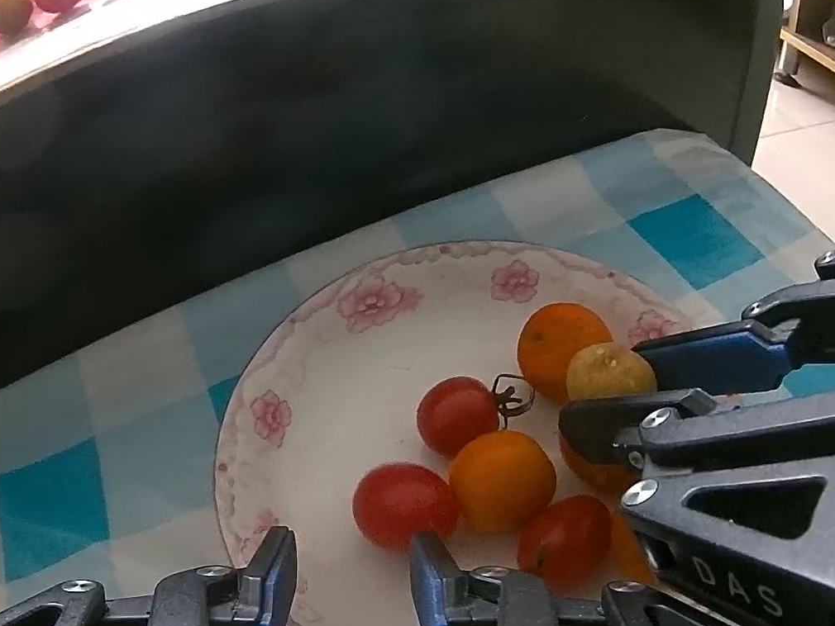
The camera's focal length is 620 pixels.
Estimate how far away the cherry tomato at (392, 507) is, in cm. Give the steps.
Real size ≈ 3.2 cm
Edges: (353, 519), (452, 490)
Apparent size = √((452 - 353)² + (519 - 490)²) = 103 px
Depth = focal length · real size / apparent size = 620 · 3.2 / 103 = 19.3 cm
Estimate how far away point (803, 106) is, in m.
0.890
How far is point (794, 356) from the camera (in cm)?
11.9
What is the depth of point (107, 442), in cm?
25.6
